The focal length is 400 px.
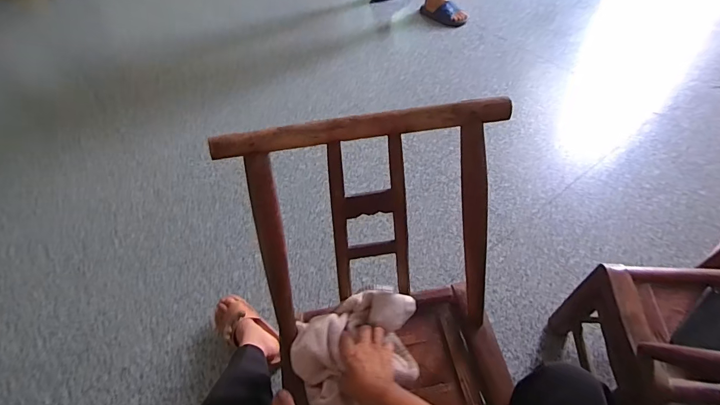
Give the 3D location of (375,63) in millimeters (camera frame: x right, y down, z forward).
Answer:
(70, -619, 1810)

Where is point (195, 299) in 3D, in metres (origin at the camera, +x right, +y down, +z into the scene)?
(-0.461, 0.271, 1.121)

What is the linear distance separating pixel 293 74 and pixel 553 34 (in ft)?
3.97

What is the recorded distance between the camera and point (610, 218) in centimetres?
120.4

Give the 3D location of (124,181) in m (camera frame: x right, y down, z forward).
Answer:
(-0.842, -0.075, 1.447)

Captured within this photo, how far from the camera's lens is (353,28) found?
2.07 meters

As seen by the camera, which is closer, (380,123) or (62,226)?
(380,123)

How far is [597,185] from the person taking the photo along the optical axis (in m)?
1.31

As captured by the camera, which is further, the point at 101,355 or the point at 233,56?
the point at 233,56

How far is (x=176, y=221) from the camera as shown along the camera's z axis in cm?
131.4

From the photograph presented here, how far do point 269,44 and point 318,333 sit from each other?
1747 mm

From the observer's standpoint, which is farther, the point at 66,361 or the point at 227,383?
the point at 66,361

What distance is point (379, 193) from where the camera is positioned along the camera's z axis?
61.0 cm

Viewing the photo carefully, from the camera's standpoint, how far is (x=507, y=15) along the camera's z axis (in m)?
2.04

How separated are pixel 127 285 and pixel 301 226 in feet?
1.72

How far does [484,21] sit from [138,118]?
1653 mm

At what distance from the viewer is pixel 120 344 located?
1053mm

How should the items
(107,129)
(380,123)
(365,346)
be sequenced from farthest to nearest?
(107,129) → (365,346) → (380,123)

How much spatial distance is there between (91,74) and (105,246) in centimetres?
106.0

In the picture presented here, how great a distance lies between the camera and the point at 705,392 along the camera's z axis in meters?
0.61

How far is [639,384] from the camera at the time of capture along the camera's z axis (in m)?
0.65

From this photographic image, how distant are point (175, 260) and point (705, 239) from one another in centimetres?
155.8

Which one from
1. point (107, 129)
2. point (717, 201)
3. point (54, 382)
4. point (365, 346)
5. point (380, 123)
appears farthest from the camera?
point (107, 129)
